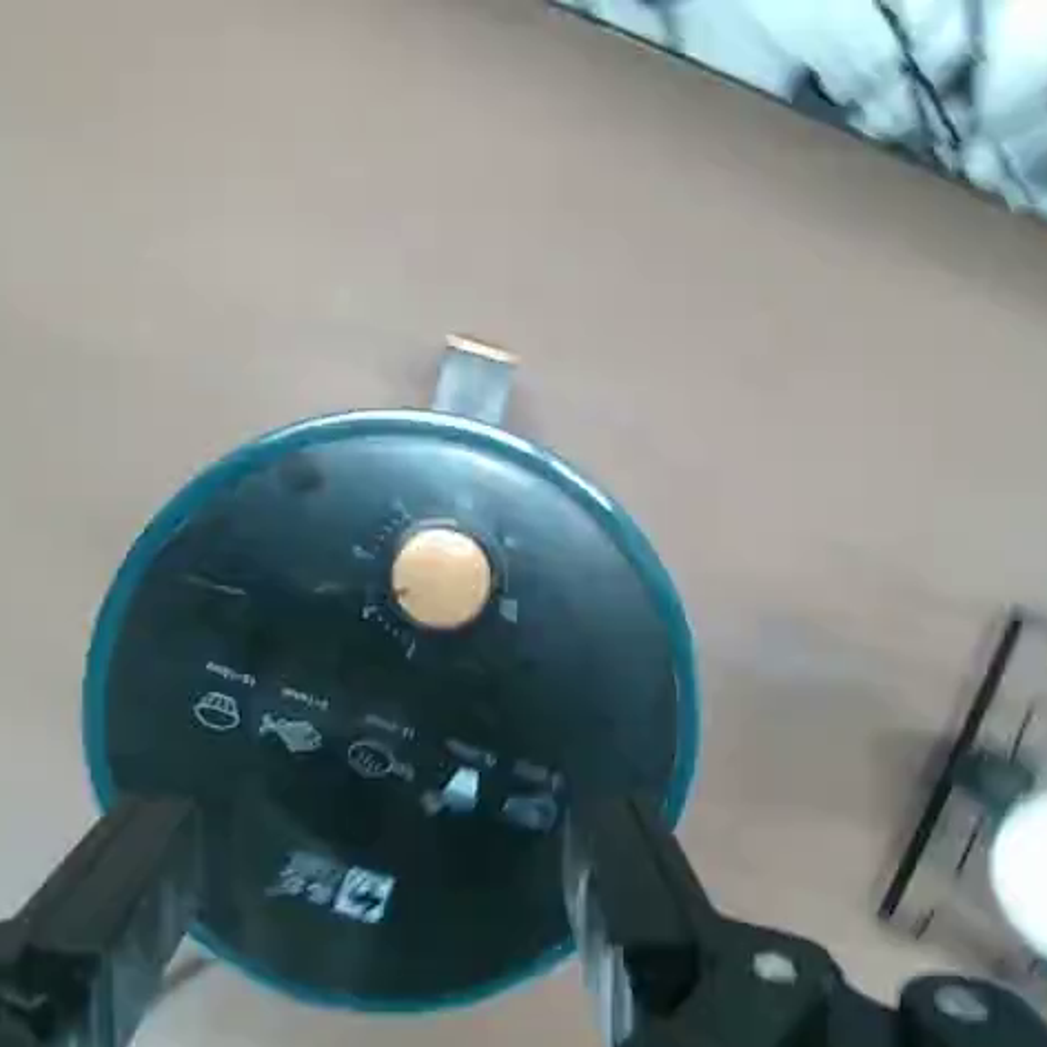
Could you tell me whether the knob near (440, 566) would fit into a gap 2 inches wide? Return JSON.
Answer:
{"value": true}
depth of the knob near (440, 566)
Give it in inches. Roughly is fine. Return JSON.
Answer:
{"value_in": 10}
